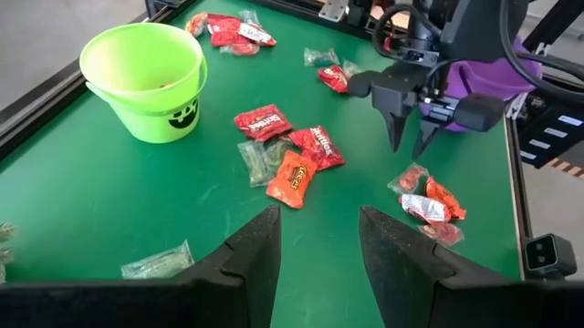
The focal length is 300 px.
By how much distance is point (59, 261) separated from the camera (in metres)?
0.337

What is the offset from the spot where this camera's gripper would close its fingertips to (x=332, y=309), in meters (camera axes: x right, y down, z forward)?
(0.035, 0.149, 0.239)

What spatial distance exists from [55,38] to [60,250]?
6.847 feet

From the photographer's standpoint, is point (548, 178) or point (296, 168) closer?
point (296, 168)

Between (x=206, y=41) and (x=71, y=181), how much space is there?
36.4 centimetres

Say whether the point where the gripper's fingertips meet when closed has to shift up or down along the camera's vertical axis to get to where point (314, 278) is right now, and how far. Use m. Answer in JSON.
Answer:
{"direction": "down", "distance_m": 0.119}

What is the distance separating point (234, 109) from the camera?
0.505 metres

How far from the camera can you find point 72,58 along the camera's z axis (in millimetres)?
1727

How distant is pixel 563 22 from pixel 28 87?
2.174 metres

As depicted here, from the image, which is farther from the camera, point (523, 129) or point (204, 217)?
point (523, 129)

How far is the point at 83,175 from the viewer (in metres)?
0.401

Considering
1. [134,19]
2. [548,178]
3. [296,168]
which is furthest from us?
[134,19]

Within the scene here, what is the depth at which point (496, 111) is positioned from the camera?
1.014ft

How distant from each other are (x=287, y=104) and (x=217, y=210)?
0.233 meters

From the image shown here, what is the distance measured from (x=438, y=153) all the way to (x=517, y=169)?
147 mm

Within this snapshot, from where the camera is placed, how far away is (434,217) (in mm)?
418

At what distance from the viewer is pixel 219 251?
7.0 cm

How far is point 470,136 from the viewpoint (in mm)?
545

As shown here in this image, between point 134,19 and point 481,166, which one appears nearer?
point 481,166

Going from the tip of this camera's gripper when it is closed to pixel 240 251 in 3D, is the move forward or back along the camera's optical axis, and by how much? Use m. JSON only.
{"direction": "back", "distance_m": 0.040}

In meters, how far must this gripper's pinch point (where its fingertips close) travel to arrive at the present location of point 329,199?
0.325

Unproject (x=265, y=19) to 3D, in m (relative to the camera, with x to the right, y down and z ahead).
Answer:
(-0.067, -0.336, 0.671)

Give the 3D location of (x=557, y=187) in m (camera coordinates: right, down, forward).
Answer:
(1.400, 0.107, 1.558)

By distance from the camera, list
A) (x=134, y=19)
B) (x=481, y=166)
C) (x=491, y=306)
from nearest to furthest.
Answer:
(x=491, y=306) < (x=481, y=166) < (x=134, y=19)

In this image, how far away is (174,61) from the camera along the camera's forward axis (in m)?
0.458

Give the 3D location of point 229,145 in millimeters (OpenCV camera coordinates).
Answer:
(-101, -34, 462)

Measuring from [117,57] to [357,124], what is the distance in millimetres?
387
